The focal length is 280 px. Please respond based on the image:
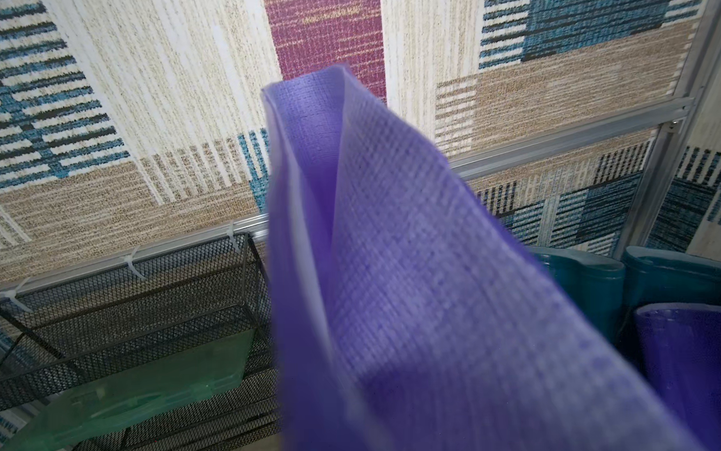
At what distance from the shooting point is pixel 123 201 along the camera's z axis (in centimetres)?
35.9

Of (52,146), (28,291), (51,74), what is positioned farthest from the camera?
(28,291)

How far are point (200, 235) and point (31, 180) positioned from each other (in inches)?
7.81

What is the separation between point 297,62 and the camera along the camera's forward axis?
0.327m

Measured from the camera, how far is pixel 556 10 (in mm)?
395

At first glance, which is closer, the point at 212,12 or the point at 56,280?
the point at 212,12

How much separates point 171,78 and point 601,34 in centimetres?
61.5

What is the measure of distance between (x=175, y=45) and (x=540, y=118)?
0.539 metres

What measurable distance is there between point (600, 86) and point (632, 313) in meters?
0.348

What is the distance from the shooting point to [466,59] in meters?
0.387

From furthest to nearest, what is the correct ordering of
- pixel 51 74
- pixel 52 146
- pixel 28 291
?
pixel 28 291 → pixel 52 146 → pixel 51 74

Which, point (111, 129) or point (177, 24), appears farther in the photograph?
point (111, 129)

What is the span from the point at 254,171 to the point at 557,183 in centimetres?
56.8

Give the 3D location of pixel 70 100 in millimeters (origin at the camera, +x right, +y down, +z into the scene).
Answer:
(-325, -131, 292)

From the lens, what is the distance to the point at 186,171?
35.9cm

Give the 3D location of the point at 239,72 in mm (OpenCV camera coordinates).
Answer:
(-144, -169, 318)

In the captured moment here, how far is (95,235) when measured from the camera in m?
0.371

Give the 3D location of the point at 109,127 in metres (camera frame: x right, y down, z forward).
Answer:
(-0.298, -0.109, 0.314)

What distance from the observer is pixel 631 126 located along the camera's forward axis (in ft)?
1.641

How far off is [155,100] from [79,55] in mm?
74

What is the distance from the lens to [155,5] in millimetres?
271

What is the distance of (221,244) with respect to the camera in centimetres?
38.5

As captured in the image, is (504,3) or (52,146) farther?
(504,3)
